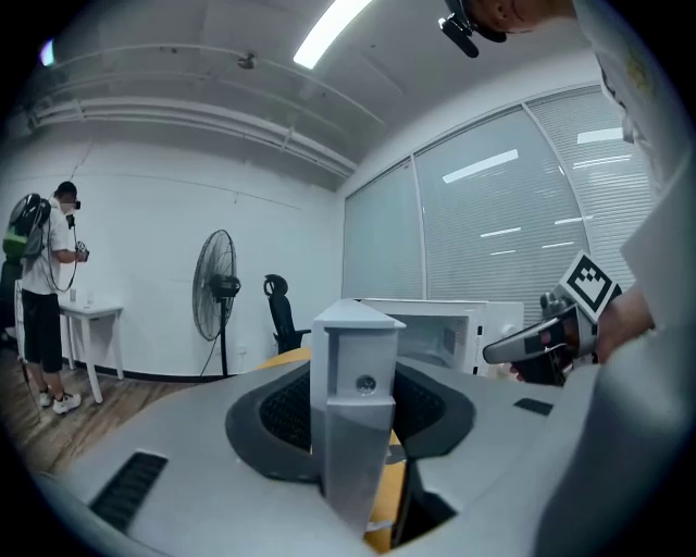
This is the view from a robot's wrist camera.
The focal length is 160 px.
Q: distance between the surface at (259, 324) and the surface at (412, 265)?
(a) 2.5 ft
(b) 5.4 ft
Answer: b
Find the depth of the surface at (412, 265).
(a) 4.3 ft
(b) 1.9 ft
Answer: a
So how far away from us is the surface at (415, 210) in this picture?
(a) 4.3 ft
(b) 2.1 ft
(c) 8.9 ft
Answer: a
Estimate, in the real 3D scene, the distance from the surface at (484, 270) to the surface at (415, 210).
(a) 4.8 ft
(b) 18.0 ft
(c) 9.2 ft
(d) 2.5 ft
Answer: d
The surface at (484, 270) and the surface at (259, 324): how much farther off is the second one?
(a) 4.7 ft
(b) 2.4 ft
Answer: b
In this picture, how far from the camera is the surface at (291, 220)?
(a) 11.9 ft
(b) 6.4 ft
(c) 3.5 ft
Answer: b
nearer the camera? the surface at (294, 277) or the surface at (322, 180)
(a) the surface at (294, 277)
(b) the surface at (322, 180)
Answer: a
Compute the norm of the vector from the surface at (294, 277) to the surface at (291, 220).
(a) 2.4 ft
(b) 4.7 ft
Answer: a
